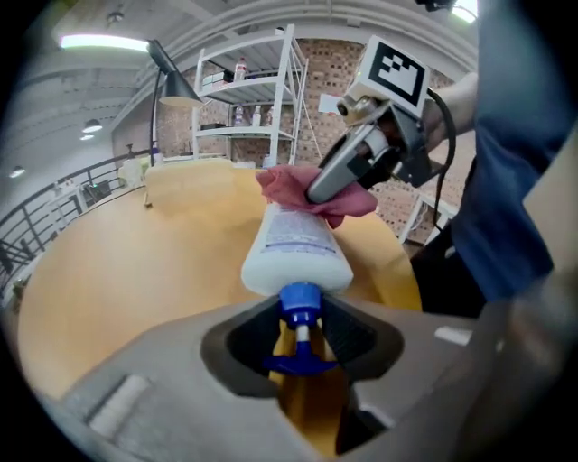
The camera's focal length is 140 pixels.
Relative to the soap dispenser at pixel (297, 244), how far back does the spot at (412, 252) sit in cm? Leave out the unit. 126.9
Tell me if the spot at (318, 205) is farther away than the spot at (235, 238). No.
I want to know how far the spot at (281, 190) is from the camera. In cm, please. Leave out the unit. 14.1
Estimate depth: the spot at (294, 103). In cm, please. Leave out the unit. 108.2
Depth estimate for the spot at (284, 236), please. In cm, please. Leave out the unit. 11.0
